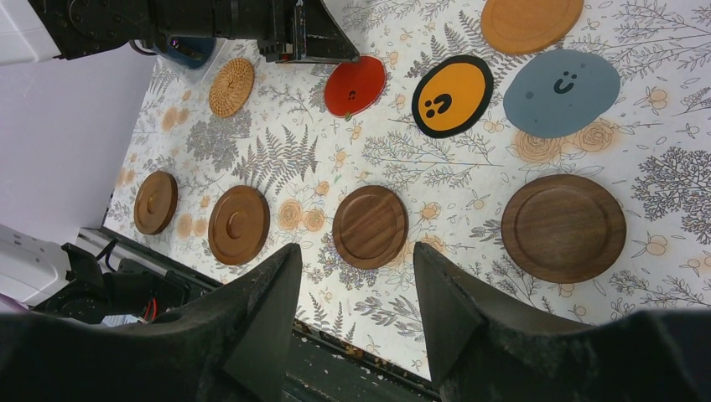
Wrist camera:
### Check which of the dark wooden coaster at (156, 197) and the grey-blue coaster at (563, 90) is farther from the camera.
the dark wooden coaster

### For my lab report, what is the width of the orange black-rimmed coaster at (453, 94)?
8.8 centimetres

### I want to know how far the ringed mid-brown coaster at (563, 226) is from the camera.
29.3 centimetres

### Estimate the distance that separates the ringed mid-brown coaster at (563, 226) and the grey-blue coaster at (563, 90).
12.3 centimetres

